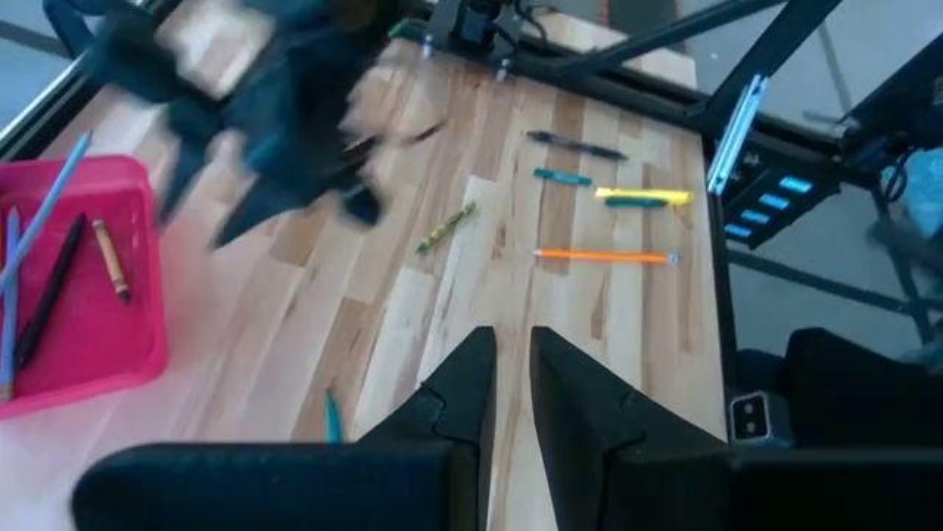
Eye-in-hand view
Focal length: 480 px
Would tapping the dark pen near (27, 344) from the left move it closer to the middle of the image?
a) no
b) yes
b) yes
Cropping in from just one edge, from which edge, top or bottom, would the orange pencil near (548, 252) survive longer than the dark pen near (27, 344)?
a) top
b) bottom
b) bottom
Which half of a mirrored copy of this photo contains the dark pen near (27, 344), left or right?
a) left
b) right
b) right
